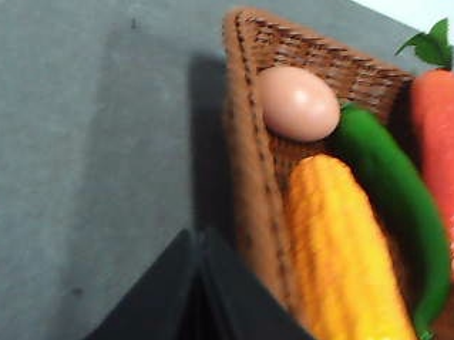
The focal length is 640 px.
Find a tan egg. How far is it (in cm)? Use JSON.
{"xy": [298, 103], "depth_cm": 40.0}
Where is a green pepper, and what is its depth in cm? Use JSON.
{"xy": [400, 198], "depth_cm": 38.0}
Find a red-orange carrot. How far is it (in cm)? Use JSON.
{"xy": [443, 154], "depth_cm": 40.4}
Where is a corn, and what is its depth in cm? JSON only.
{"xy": [350, 276], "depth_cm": 26.4}
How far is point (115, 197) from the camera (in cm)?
32.3
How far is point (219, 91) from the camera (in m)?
0.46
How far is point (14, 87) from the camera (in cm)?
35.8
